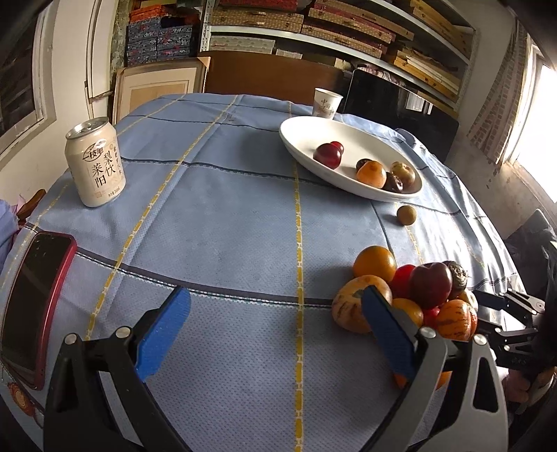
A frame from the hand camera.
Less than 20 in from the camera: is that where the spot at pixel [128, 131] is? yes
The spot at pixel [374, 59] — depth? 37.0 in
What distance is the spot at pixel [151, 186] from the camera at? 8.6 in
